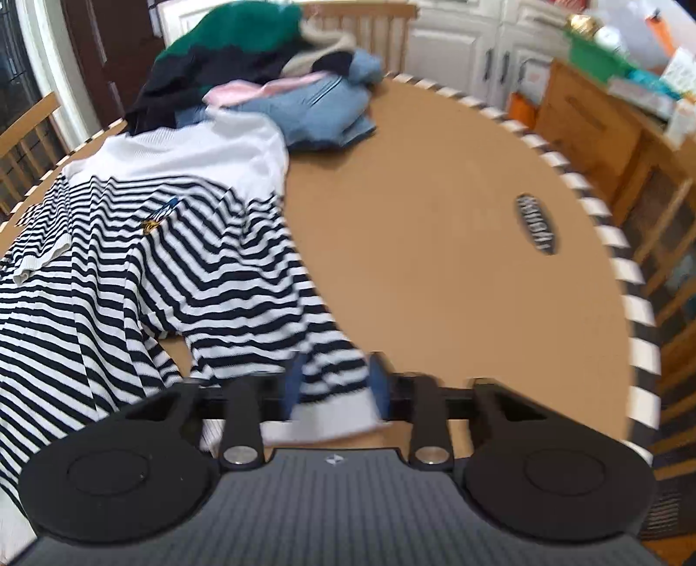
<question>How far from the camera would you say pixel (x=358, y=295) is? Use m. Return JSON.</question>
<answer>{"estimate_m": 0.233}</answer>
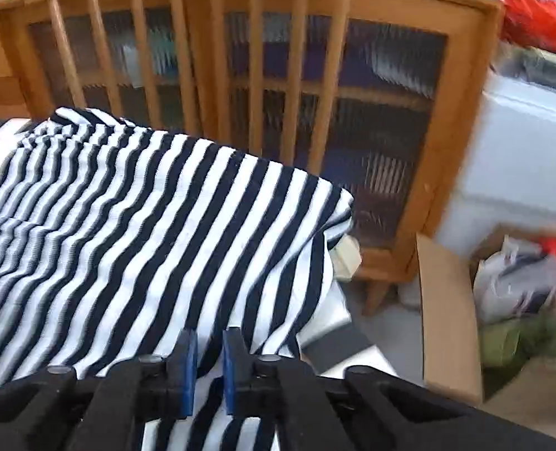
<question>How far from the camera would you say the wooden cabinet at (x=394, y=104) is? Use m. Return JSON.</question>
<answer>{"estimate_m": 0.633}</answer>
